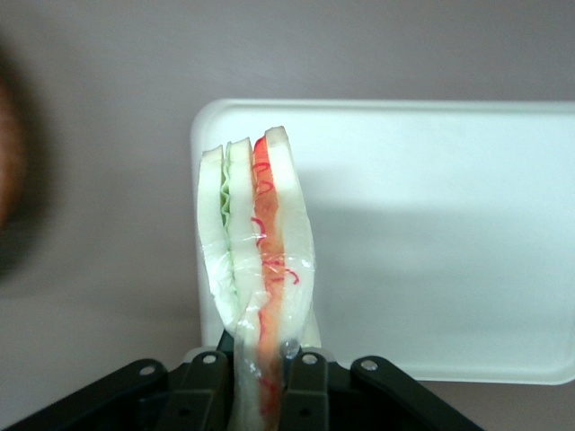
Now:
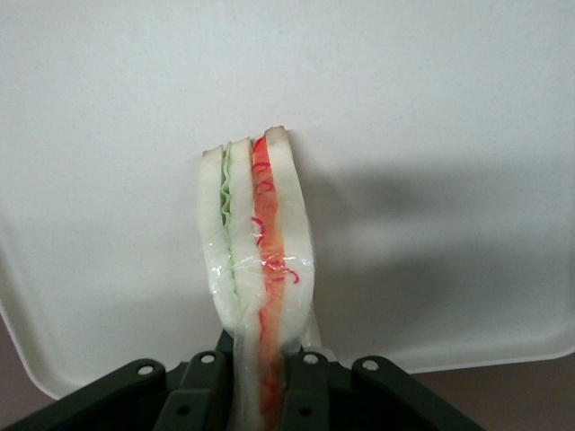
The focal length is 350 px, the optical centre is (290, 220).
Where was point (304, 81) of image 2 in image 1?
[443, 193]
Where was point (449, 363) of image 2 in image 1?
[489, 379]
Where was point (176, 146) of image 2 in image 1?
[355, 216]
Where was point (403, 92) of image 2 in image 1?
[498, 211]
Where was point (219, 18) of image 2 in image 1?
[404, 149]
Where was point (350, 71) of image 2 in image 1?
[471, 193]
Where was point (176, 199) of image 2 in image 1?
[344, 247]
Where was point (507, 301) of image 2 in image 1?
[532, 345]
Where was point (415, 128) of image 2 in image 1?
[500, 232]
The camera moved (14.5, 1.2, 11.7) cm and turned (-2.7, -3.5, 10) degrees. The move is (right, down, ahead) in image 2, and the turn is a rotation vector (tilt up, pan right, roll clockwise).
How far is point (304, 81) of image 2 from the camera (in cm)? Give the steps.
Same point in image 1: (443, 193)
Lens distortion: small
Corrected for the turn = (443, 193) rotated by (2.7, 3.5, -10) degrees = (461, 146)
Shift in x = 461 − 304 = 157 px
Pixels from centre = 461 − 290 = 171 px
Depth = (focal length × move right − pixels from centre × move ahead) ÷ shift = (350 × 14.5 − 171 × 11.7) ÷ 157 = (5075 − 2000.7) ÷ 157 = 3074.3 ÷ 157 = 19.6 cm
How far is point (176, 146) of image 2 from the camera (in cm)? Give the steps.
Same point in image 1: (355, 216)
Lens distortion: small
Corrected for the turn = (355, 216) rotated by (2.7, 3.5, -10) degrees = (374, 186)
Shift in x = 374 − 176 = 198 px
Pixels from centre = 374 − 290 = 84 px
Depth = (focal length × move right − pixels from centre × move ahead) ÷ shift = (350 × 14.5 − 84 × 11.7) ÷ 198 = (5075 − 982.8) ÷ 198 = 4092.2 ÷ 198 = 20.7 cm
